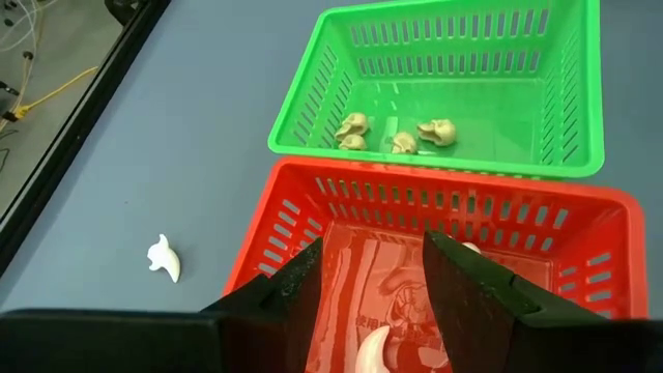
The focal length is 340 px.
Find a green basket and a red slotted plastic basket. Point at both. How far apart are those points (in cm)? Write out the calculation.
Green basket: pixel (487, 63), depth ~ 21.4 cm
Red slotted plastic basket: pixel (557, 229), depth ~ 14.2 cm
Offset in the image plane ~ 9.8 cm
Depth offset = 21.4 - 14.2 = 7.2 cm
Total distance = sqrt(offset in the image plane**2 + depth offset**2) = sqrt(9.8**2 + 7.2**2) = 12.2 cm
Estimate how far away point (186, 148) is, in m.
0.291
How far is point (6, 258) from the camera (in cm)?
29.6
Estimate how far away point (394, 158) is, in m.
0.154
